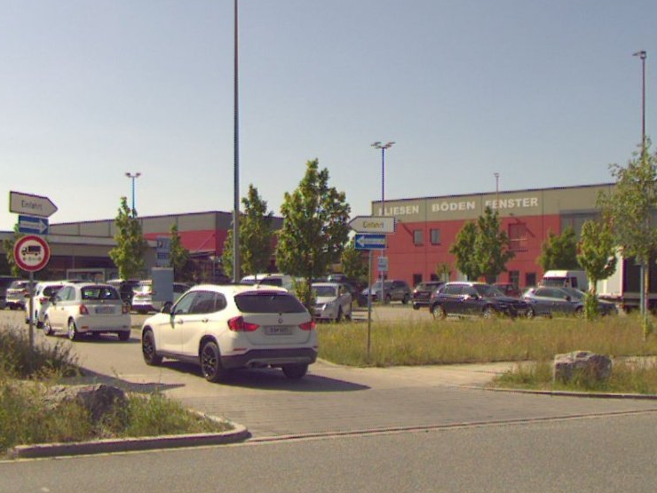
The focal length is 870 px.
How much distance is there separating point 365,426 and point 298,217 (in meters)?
15.8

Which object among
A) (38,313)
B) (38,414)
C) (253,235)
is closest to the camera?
(38,414)

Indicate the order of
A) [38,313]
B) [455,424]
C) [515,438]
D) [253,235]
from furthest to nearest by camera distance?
[253,235] → [38,313] → [455,424] → [515,438]

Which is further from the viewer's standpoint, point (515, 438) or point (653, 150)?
point (653, 150)

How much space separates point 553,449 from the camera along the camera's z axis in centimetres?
861

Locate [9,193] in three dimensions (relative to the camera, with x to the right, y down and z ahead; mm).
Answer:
(-5268, -854, 13947)

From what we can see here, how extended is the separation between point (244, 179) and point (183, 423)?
3358 centimetres

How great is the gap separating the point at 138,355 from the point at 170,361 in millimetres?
934

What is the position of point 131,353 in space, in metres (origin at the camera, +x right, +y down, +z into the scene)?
(-4.01, 2.09, 17.42)

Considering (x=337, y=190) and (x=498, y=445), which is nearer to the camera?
(x=498, y=445)

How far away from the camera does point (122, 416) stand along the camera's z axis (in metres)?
9.00

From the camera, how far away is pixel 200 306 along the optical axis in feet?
49.3

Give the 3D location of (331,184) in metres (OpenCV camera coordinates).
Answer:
(0.04, -1.75, 26.13)

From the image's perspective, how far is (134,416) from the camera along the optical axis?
9.03 meters

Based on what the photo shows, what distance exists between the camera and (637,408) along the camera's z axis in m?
12.2

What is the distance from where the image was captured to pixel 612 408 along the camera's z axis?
12.0 m

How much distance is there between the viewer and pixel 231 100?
25155mm

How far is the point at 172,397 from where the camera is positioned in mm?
10668

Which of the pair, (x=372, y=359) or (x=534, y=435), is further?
(x=372, y=359)

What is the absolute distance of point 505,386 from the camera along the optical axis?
545 inches

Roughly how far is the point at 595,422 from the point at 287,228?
16576mm

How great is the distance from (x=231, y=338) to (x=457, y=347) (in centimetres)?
685

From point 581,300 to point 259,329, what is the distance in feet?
75.8
